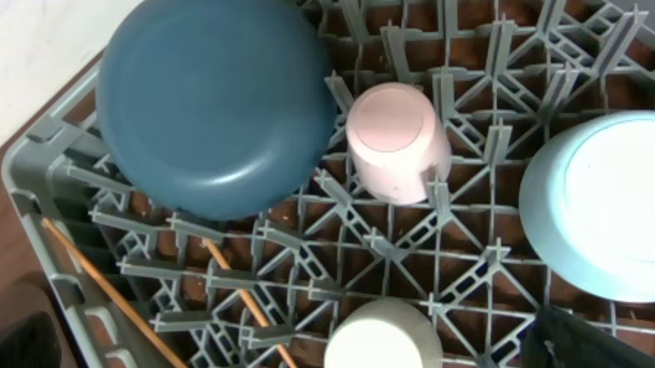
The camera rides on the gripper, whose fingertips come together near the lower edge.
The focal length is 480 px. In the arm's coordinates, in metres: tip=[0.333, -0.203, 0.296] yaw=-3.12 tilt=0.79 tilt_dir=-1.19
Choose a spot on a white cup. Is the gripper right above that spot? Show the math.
White cup: pixel (384, 345)
Spot straight below the gripper: (400, 333)
Offset right in the image: about -0.010 m
Offset up in the image: about -0.007 m
Image right, in the arm's axes = (cos(yaw), sin(yaw)) = (cos(-3.12), sin(-3.12)) = (-1.000, -0.022)
Image up, in the arm's axes = (-sin(yaw), cos(yaw)) = (0.022, -1.000)
Move = offset right * image right + offset up * image up = -0.010 * (-1.000, -0.022) + (-0.007) * (0.022, -1.000) = (0.010, 0.007) m
New position = tip + move = (0.333, -0.203) + (0.010, 0.007) = (0.343, -0.196) m
Length of the move = sqrt(0.010^2 + 0.007^2) = 0.012 m
Lined up (within 0.02 m)? 0.012 < 0.02, so yes
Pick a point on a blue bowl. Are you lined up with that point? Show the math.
Blue bowl: pixel (216, 103)
Spot straight below the gripper: (400, 333)
Offset right in the image: about -0.123 m
Offset up in the image: about 0.160 m
Image right, in the arm's axes = (cos(yaw), sin(yaw)) = (cos(-3.12), sin(-3.12)) = (-1.000, -0.022)
Image up, in the arm's axes = (-sin(yaw), cos(yaw)) = (0.022, -1.000)
Move = offset right * image right + offset up * image up = -0.123 * (-1.000, -0.022) + 0.160 * (0.022, -1.000) = (0.127, -0.157) m
New position = tip + move = (0.333, -0.203) + (0.127, -0.157) = (0.460, -0.360) m
Length of the move = sqrt(0.127^2 + (-0.157)^2) = 0.202 m
Lined up (within 0.02 m)? 0.202 >= 0.02, so no
